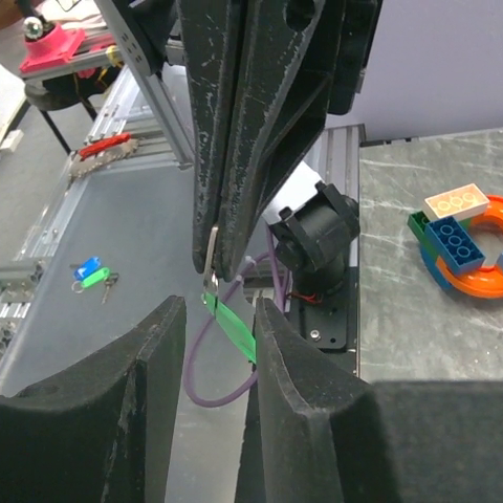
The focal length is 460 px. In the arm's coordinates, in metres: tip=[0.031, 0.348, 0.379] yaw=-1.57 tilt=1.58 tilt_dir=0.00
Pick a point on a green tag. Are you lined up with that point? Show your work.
Green tag: at (213, 306)
Going straight down, the gripper lands at: (229, 325)
Gap right in the image ≈ -0.004 m
Gap up in the image ≈ 0.003 m
Image right, in the arm's axes = (cos(yaw), sin(yaw)) = (cos(-1.57), sin(-1.57)) = (0.001, -1.000)
Image up, in the arm's axes = (-sin(yaw), cos(yaw)) = (1.000, 0.001)
Move = gap right × image right + gap up × image up = -0.004 × (0.001, -1.000) + 0.003 × (1.000, 0.001) = (0.003, 0.004) m
Target = tip + move = (0.031, 0.348) + (0.003, 0.004) = (0.034, 0.352) m
Length of the move = √(0.003² + 0.004²) = 0.005 m
Lined up (within 0.02 m)? 0.005 < 0.02, so yes
